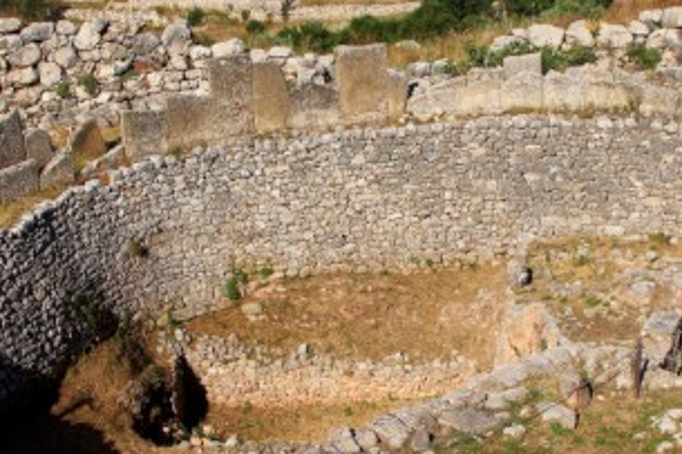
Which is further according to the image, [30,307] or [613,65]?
[613,65]

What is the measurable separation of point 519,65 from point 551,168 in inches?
66.7

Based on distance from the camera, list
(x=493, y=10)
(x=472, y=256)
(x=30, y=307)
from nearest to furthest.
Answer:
(x=30, y=307) → (x=472, y=256) → (x=493, y=10)

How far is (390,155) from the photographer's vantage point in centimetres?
1628

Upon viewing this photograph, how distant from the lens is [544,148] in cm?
1621

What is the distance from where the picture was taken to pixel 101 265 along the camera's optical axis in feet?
49.3

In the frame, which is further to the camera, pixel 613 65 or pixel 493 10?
pixel 493 10

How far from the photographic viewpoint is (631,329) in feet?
45.0

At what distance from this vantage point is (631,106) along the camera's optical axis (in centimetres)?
1671

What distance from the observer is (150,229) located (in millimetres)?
15573

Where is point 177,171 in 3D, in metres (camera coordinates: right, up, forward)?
(-2.21, 0.75, 15.73)

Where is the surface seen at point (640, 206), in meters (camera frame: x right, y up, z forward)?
(4.19, 0.28, 16.14)

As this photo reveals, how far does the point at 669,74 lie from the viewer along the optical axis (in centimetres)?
1689

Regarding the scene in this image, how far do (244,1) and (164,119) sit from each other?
109 ft

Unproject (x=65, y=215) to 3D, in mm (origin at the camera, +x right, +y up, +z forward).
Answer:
(-3484, 138, 14671)

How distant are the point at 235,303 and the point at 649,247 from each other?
229 inches

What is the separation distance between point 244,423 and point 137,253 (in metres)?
2.69

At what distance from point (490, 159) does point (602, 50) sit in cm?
289

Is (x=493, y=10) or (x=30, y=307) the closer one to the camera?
(x=30, y=307)

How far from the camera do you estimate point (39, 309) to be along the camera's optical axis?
14023mm

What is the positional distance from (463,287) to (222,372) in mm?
3563

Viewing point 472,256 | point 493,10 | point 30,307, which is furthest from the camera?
point 493,10

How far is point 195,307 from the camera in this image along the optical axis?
1604 cm
